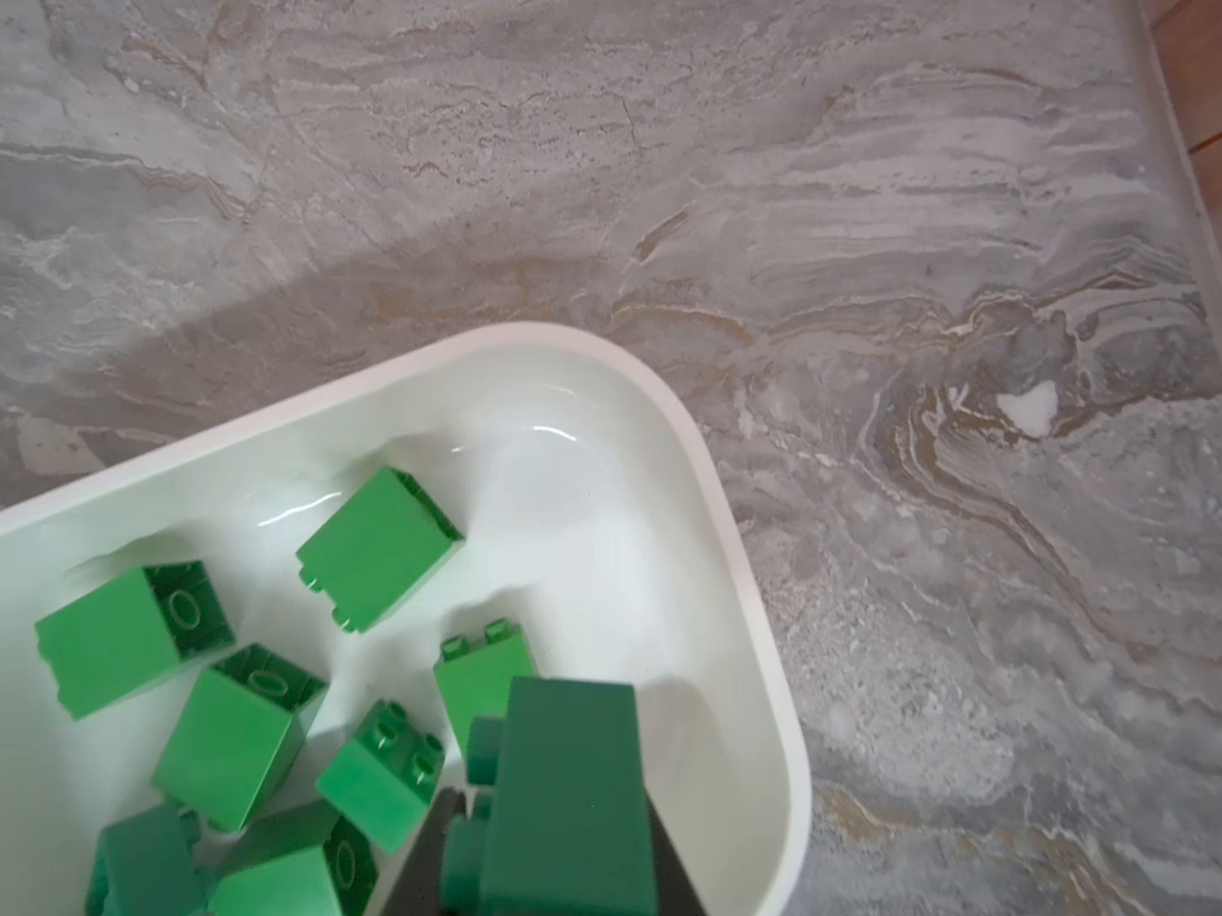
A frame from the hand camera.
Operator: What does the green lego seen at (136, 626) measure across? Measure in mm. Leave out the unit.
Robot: 33
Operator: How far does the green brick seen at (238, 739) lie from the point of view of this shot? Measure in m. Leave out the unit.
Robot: 0.172
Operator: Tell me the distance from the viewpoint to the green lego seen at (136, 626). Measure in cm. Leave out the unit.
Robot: 17.3
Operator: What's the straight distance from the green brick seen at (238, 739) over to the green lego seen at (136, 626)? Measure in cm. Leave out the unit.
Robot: 4.5
